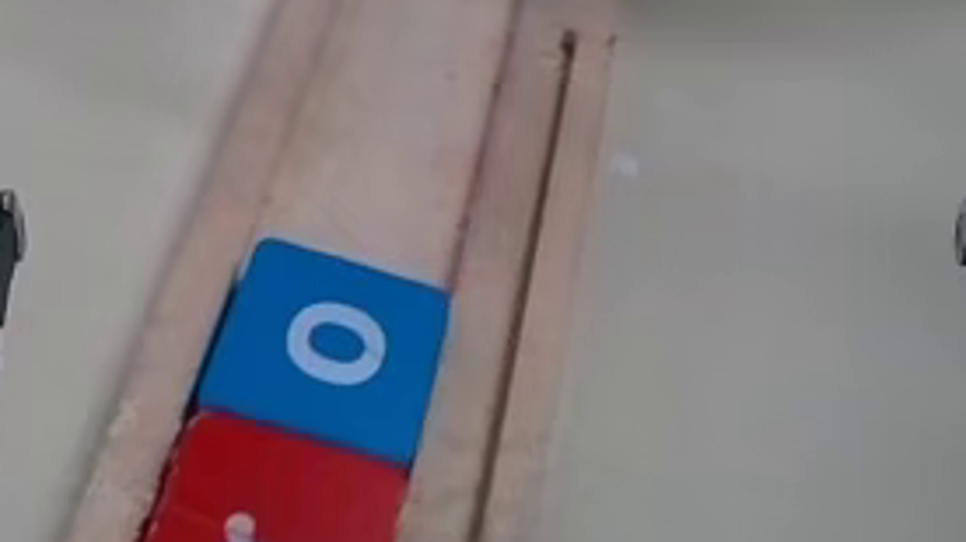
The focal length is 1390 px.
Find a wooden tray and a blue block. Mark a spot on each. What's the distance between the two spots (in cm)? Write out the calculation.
Wooden tray: pixel (425, 89), depth: about 23.8 cm
Blue block: pixel (323, 351), depth: about 19.5 cm
Offset across the image: about 4.2 cm
Depth offset = 23.8 - 19.5 = 4.3 cm
Total distance = sqrt(offset across the image^2 + depth offset^2) = sqrt(4.2^2 + 4.3^2) = 6.0 cm
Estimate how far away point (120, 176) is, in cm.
21.7
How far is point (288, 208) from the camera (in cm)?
21.6
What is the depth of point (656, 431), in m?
0.21
